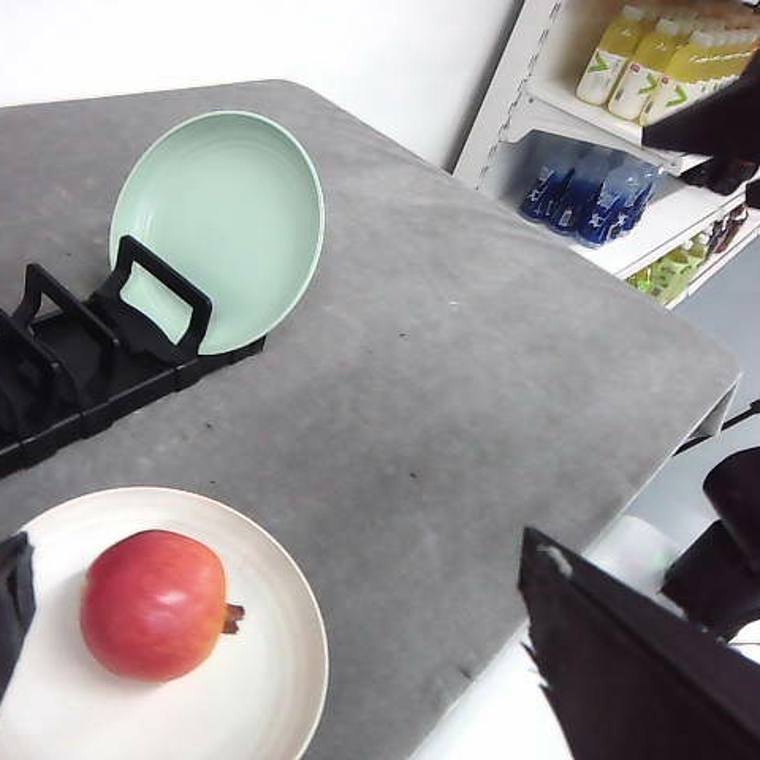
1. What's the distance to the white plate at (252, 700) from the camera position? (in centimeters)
about 40.9 centimeters
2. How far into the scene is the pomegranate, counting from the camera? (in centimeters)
about 37.0 centimeters
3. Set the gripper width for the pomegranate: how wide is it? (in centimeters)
about 8.3 centimeters
